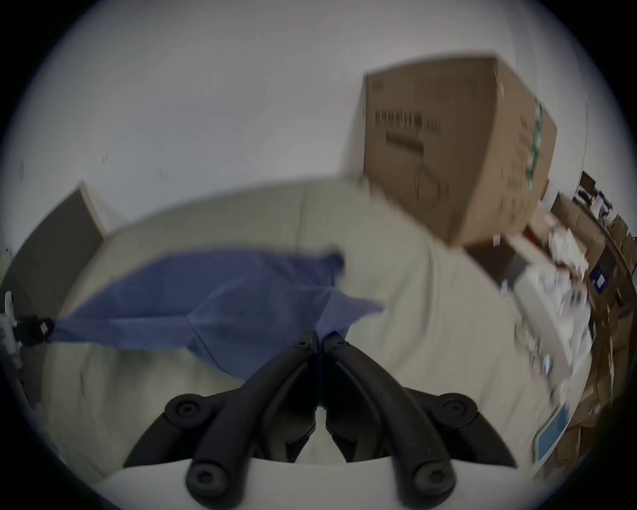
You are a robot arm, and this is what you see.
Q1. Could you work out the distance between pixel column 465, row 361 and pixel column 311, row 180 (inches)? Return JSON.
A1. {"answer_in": 31}

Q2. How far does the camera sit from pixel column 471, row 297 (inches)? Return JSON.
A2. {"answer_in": 11}

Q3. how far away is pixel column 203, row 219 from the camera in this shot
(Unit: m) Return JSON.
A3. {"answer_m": 0.55}

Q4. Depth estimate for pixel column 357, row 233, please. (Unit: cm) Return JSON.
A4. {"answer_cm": 45}

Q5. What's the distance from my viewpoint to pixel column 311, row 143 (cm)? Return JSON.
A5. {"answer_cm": 70}

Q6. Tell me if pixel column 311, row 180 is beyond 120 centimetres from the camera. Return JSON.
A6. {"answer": false}

